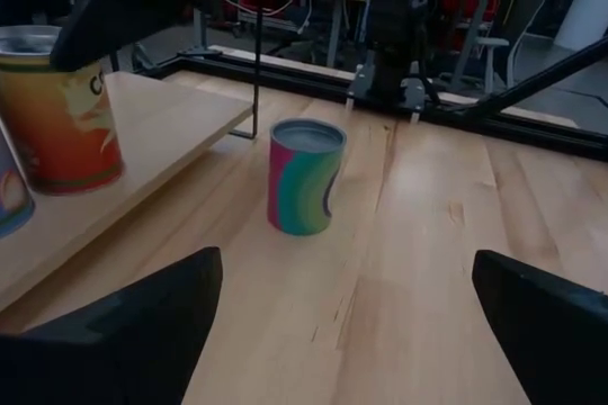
For a straight-on approach to the can located at (51, 101), shift the end effector 7 in left and 2 in up.
To be level with the can located at (51, 101), the gripper must still advance 5 in.
